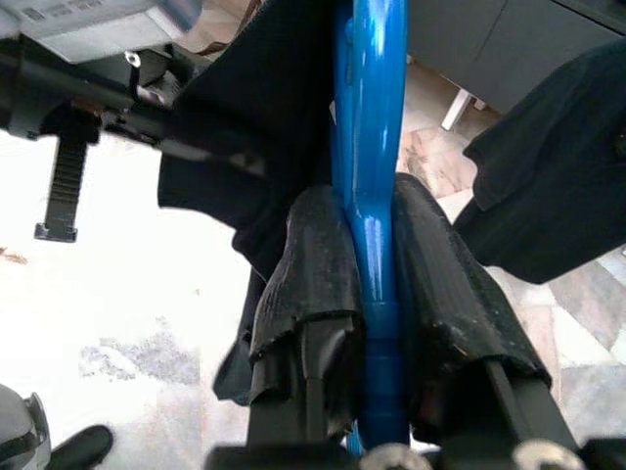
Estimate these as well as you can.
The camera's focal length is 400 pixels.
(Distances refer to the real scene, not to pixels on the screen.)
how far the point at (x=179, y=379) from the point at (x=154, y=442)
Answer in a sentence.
Going straight from the point at (x=179, y=379) to the point at (x=154, y=442) covers 12.1 centimetres.
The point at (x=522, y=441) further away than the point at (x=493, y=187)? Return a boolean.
False
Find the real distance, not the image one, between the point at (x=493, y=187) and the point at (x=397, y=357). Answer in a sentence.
Taking depth into account, the point at (x=493, y=187) and the point at (x=397, y=357) are 69.8 centimetres apart.
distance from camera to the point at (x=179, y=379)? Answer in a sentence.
Along the camera's viewing axis, the point at (x=179, y=379) is 82.1 centimetres out.
